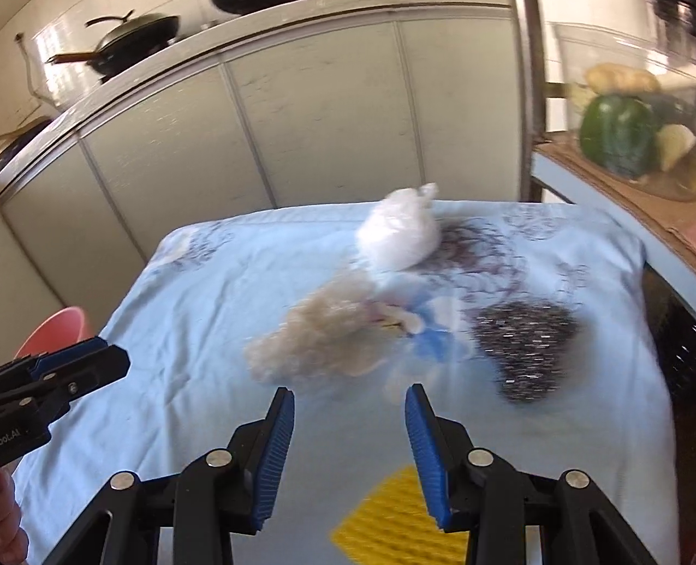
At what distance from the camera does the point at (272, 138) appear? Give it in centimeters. 72.2
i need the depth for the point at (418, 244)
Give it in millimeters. 238
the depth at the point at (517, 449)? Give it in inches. 5.8
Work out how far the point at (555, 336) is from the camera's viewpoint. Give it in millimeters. 151
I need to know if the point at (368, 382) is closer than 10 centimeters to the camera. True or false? false
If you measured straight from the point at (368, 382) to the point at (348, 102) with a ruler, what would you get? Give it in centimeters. 70.0
